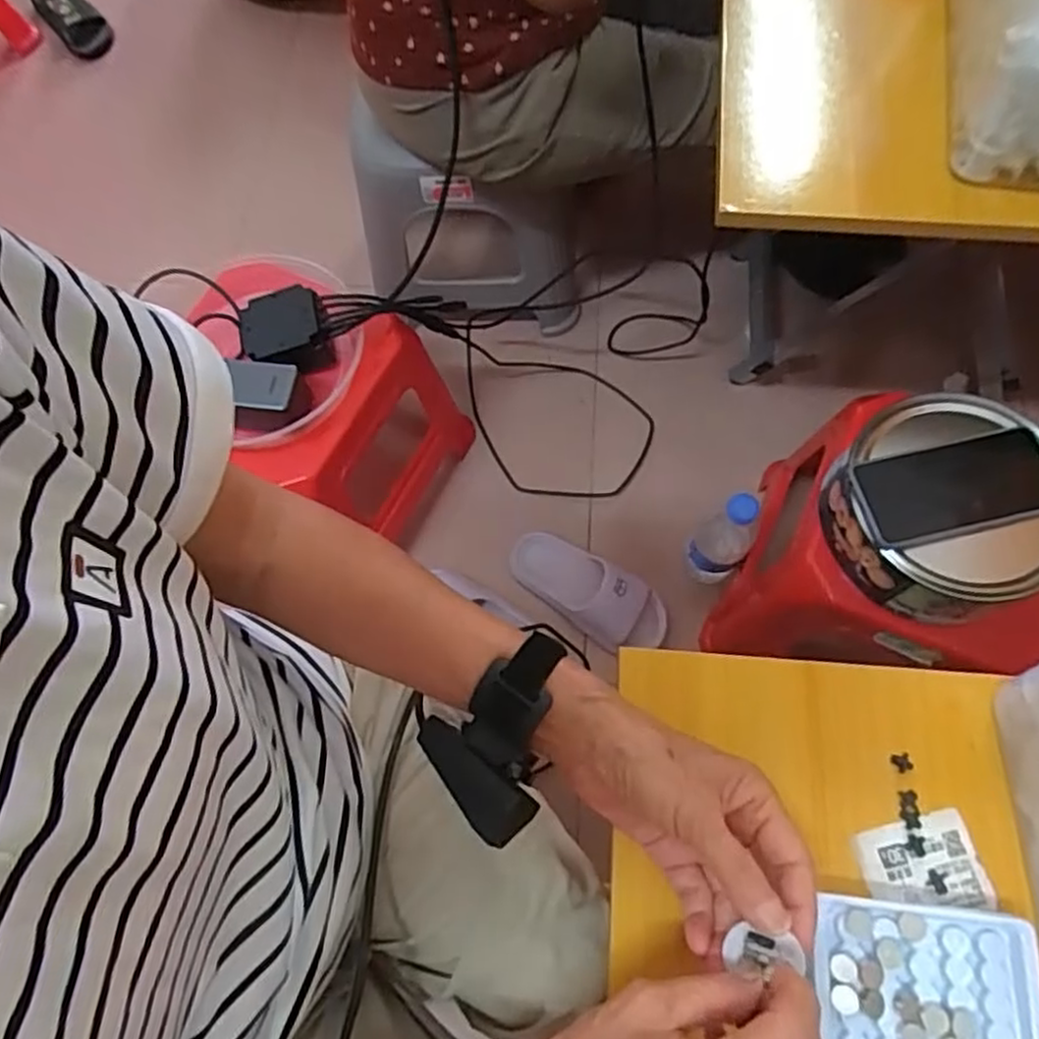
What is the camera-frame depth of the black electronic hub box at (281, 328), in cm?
70.1
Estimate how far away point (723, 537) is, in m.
0.774
